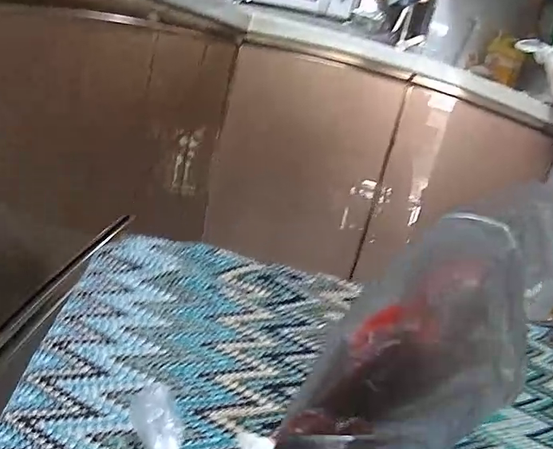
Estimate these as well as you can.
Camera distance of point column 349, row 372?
I'd say 0.09 m.

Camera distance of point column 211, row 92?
I'd say 1.12 m.

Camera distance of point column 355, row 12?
I'd say 1.65 m.

